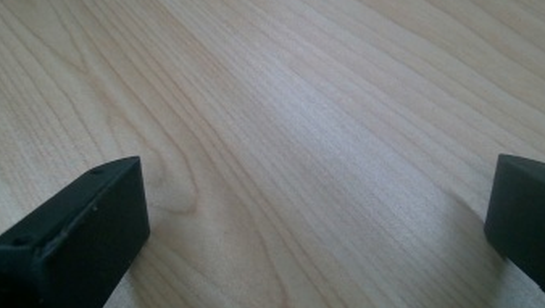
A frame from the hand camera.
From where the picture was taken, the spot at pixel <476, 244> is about 12.1 cm away.
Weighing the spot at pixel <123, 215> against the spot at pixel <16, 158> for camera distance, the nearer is the spot at pixel <123, 215>.
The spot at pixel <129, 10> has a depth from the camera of 17.4 cm.
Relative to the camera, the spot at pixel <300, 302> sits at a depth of 11.5 cm.
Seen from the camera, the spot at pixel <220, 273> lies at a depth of 11.9 cm.
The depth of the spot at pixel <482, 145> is 13.8 cm.
